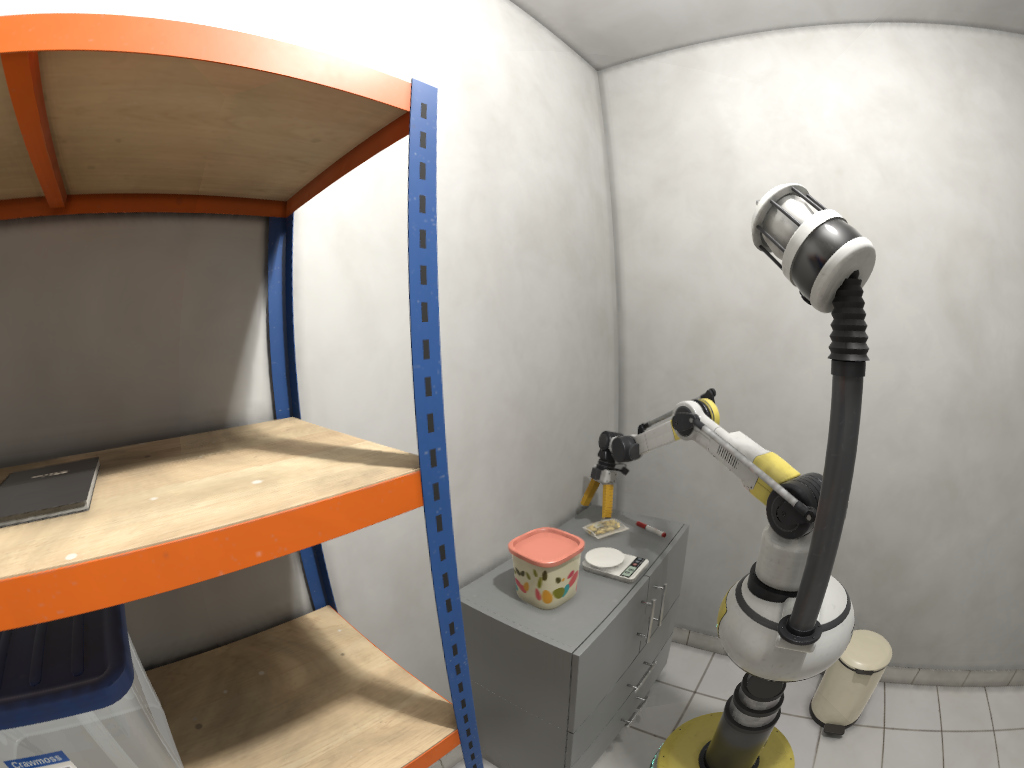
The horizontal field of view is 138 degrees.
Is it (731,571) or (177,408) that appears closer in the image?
(177,408)

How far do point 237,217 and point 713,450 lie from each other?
1.12 meters

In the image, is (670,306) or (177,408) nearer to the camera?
(177,408)

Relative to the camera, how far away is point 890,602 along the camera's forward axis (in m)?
1.07

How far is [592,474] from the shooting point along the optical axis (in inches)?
55.81

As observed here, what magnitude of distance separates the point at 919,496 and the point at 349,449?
1826 mm

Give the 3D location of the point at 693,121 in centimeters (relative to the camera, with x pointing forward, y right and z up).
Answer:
(142.2, 75.6, 109.3)

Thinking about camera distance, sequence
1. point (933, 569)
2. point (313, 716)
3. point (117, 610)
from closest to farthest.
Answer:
1. point (117, 610)
2. point (313, 716)
3. point (933, 569)

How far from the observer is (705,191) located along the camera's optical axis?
1.46 meters

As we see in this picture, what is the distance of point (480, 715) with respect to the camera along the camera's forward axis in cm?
109.0

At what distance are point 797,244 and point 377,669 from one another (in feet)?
3.15

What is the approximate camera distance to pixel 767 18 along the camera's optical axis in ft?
3.36

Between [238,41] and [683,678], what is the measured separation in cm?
226.6

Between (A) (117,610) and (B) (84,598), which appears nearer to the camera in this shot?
(B) (84,598)

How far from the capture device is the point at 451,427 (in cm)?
107.7

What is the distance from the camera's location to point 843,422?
1.607ft

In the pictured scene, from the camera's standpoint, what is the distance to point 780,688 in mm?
665

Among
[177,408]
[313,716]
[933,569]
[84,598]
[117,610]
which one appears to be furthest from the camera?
[933,569]

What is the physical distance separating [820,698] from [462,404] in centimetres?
178.8

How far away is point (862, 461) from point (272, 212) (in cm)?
192.1

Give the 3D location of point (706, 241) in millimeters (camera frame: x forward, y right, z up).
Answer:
(1492, 768, 563)

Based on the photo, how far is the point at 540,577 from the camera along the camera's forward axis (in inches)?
38.35

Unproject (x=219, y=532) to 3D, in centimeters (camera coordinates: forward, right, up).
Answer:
(26.5, -23.0, -11.7)
